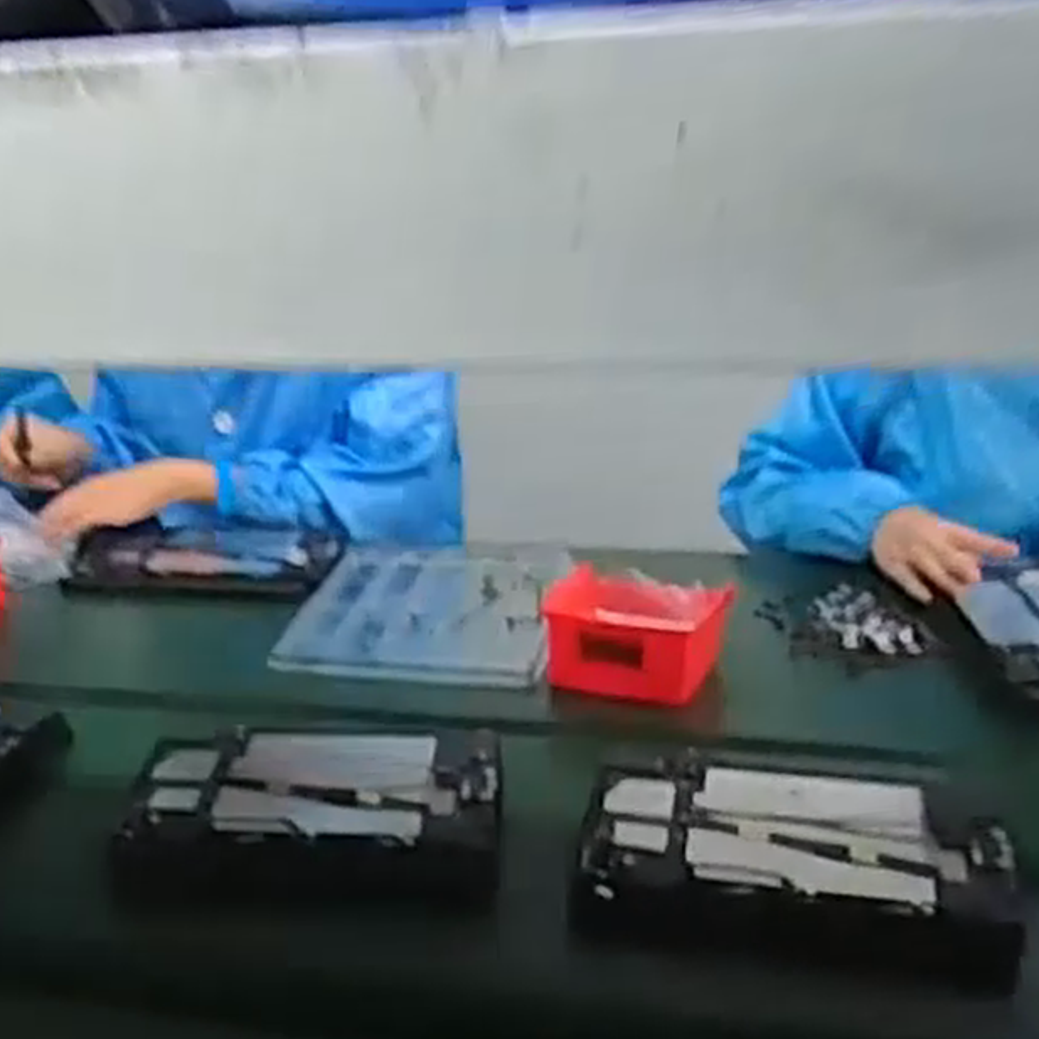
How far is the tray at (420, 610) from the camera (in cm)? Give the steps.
Edge pixels: (274, 643), (544, 658)
True size ≈ 24.1 cm
Size in pixels = √((544 − 274)² + (658 − 643)²) = 270 px
Focal length ≈ 1320 px
Distance = focal length × true size / size in pixels = 1320 × 24.1 / 270 = 117.8 cm
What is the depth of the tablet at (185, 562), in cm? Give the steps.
Edge pixels: (70, 555), (336, 564)
True size ≈ 25.9 cm
Size in pixels = √((336 − 70)² + (564 − 555)²) = 266 px
Distance = focal length × true size / size in pixels = 1320 × 25.9 / 266 = 128.5 cm
